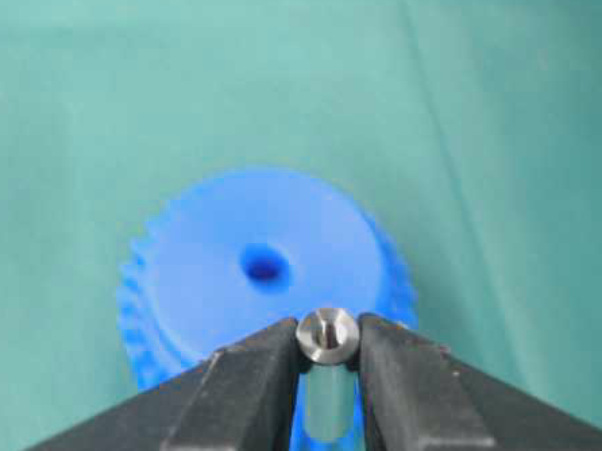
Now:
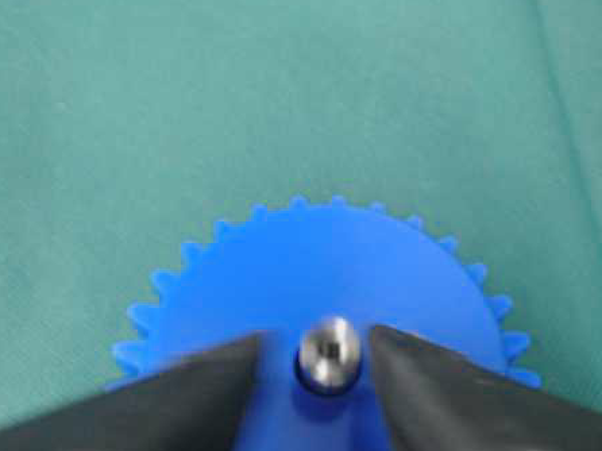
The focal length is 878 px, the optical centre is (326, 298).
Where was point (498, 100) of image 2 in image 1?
[395, 107]
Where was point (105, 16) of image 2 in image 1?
[111, 56]
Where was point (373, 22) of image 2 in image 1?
[305, 57]
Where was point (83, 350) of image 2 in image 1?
[92, 276]
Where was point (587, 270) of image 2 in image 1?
[459, 217]
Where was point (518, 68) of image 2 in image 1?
[410, 86]
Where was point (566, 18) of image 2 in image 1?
[444, 53]
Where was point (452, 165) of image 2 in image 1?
[362, 150]
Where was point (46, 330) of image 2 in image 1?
[66, 263]
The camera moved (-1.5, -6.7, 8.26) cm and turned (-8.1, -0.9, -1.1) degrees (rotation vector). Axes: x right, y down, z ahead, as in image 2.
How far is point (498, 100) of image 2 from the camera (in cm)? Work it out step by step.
Match in image 1: (395, 107)
Lens distortion: small
Corrected for the turn = (395, 107) rotated by (8.1, 0.9, 1.1) degrees = (417, -27)
Disparity in y = -27 - 100 = -127 px
Pixels from centre = -27 - 298 = -325 px
Depth = (focal length * move down - pixels from centre * move ahead) / disparity = (878 * (-6.7) - (-325) * 8.26) / (-127) = (-5882.6 - (-2684.5)) / (-127) = -3198.1 / (-127) = 25.2 cm
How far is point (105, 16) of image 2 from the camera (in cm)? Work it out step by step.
Match in image 1: (111, 56)
Lens distortion: small
Corrected for the turn = (111, 56) rotated by (8.1, 0.9, 1.1) degrees = (121, -87)
Disparity in y = -87 - 16 = -103 px
Pixels from centre = -87 - 298 = -385 px
Depth = (focal length * move down - pixels from centre * move ahead) / disparity = (878 * (-6.7) - (-385) * 8.26) / (-103) = (-5882.6 - (-3180.1)) / (-103) = -2702.5 / (-103) = 26.2 cm
